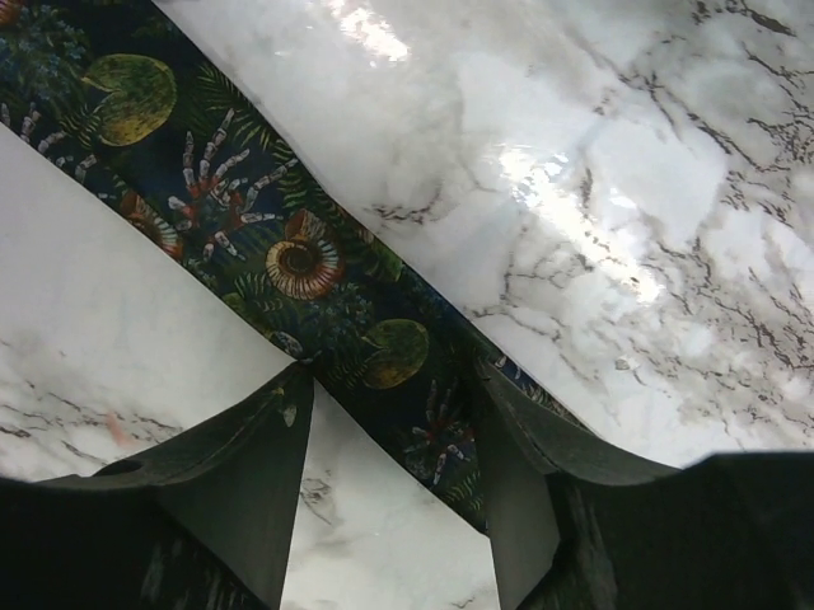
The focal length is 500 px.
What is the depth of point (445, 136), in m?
0.13
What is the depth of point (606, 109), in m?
0.13
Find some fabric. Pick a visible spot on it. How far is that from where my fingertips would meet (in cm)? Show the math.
Where the fingertips would meet: at (389, 373), depth ≈ 14.9 cm
Fabric: at (108, 89), depth ≈ 11.8 cm
Forward = object depth - fingertip depth = 11.8 - 14.9 = -3.1 cm
Right of the fingertips ≈ -6.6 cm
Down from the fingertips ≈ -7.2 cm
Straight-line distance = √(forward² + right² + down²) = √((-3.1)² + (-6.6)² + (-7.2)²) = 10.2 cm
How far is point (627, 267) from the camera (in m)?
0.15
